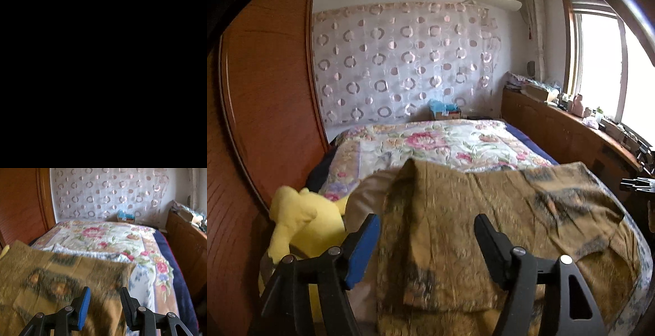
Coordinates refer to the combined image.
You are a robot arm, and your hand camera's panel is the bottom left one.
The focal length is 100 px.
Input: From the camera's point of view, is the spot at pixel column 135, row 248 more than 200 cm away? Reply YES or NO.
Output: NO
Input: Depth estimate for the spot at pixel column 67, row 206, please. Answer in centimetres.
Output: about 201.5 cm
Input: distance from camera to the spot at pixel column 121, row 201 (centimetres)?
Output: about 183.2 cm
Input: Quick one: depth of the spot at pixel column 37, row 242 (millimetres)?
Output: about 1006 mm
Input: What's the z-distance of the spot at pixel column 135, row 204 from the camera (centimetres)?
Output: about 181.4 cm
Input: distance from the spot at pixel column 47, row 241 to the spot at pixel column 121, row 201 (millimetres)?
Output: about 1530 mm
